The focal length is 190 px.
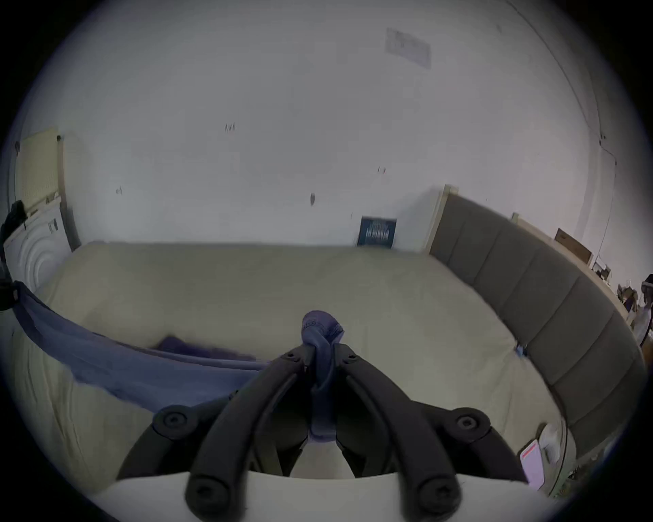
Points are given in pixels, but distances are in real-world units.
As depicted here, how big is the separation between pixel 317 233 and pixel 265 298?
427 mm

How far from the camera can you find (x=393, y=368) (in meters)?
0.33

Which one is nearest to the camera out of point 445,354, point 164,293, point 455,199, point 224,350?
point 224,350

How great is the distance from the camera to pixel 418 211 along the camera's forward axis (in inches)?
32.83

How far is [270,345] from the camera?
0.35 meters

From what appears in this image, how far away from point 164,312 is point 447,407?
2.147 feet

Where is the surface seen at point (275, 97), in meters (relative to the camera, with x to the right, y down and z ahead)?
(-0.181, -0.587, 0.513)

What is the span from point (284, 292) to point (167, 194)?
26.61 inches

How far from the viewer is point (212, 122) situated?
20.04 inches

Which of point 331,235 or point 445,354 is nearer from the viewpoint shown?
point 445,354

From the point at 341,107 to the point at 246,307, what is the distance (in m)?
0.74

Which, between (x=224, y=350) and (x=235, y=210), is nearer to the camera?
(x=224, y=350)

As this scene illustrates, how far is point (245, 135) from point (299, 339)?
69.2 centimetres

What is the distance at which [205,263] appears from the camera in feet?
1.88

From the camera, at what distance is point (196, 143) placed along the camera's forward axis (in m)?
0.54

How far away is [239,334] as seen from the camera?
0.36m

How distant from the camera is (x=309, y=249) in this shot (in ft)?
2.46

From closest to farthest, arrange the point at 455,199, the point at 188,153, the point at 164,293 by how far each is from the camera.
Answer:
the point at 164,293, the point at 188,153, the point at 455,199

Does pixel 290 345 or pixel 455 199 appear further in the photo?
pixel 455 199

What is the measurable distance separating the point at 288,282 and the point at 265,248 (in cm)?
24.2

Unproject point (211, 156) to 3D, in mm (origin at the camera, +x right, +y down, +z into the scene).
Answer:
(-438, -397, 578)

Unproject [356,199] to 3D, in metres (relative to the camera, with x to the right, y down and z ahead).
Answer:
(0.123, -0.258, 0.768)

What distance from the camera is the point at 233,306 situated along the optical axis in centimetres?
42.9
